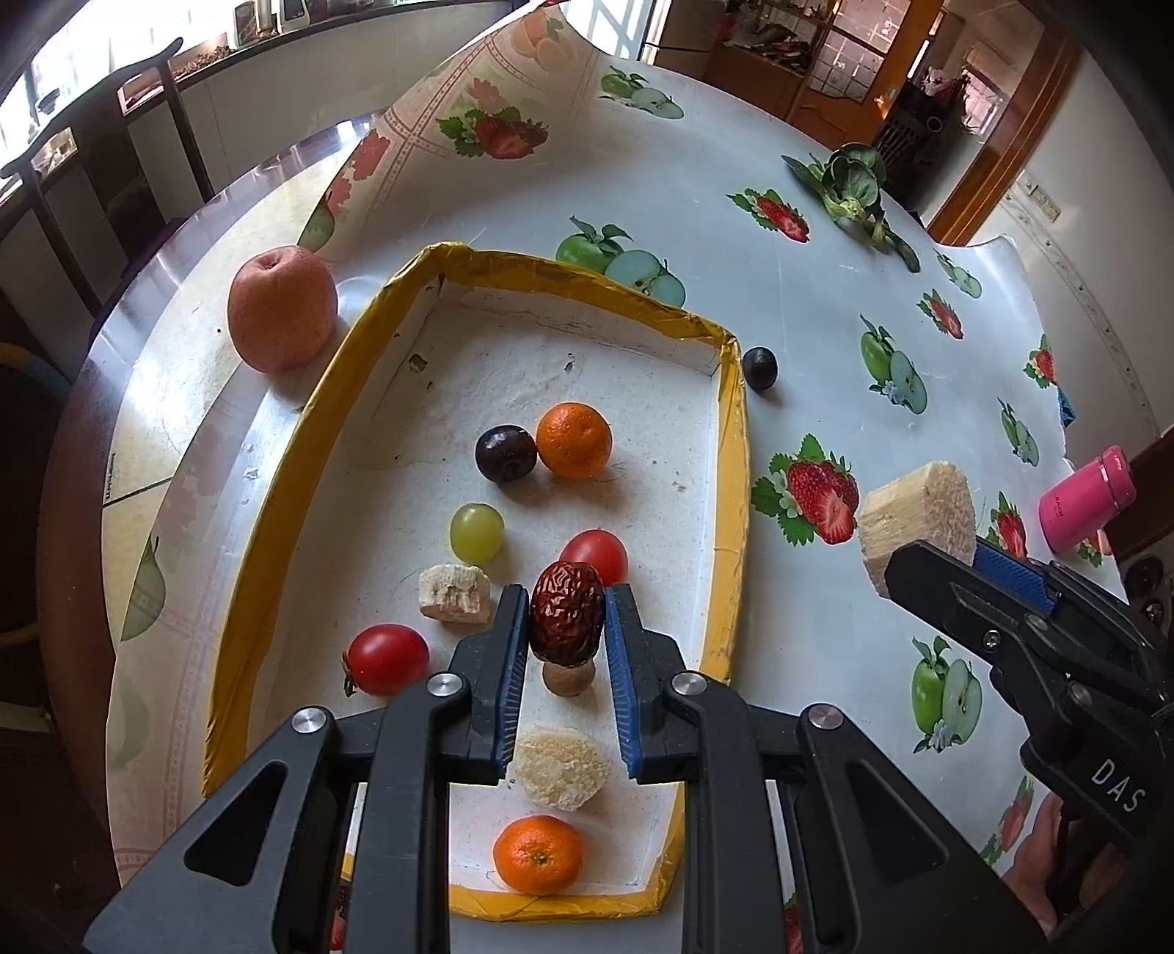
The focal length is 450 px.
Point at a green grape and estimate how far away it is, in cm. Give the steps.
Pixel: (478, 528)
Edges: (450, 529), (502, 537)
Size in the image = √((502 − 450)² + (537 − 529)²) = 53 px
Physical size ≈ 2.3 cm
Distance = focal length × physical size / size in the image = 450 × 2.3 / 53 = 19.5 cm
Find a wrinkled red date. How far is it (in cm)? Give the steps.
Pixel: (569, 591)
Edges: (567, 562), (567, 666)
Size in the image = 666 − 562 = 104 px
Physical size ≈ 2.9 cm
Distance = focal length × physical size / size in the image = 450 × 2.9 / 104 = 12.5 cm
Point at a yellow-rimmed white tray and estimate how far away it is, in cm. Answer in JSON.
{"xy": [470, 343], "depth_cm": 24.6}
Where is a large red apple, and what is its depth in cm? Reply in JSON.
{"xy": [283, 299], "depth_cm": 18.8}
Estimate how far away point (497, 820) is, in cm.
15.1
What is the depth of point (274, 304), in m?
0.186
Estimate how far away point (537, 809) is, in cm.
15.5
